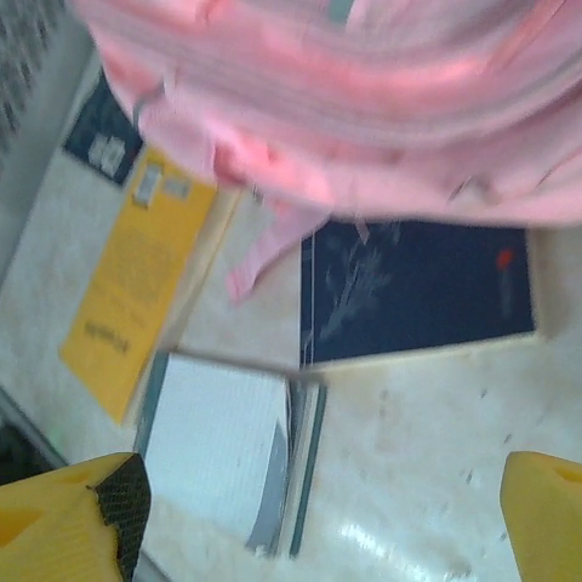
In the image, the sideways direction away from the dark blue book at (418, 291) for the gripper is left.
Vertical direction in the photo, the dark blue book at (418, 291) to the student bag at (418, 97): up.
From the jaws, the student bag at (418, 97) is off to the right as seen in the photo.
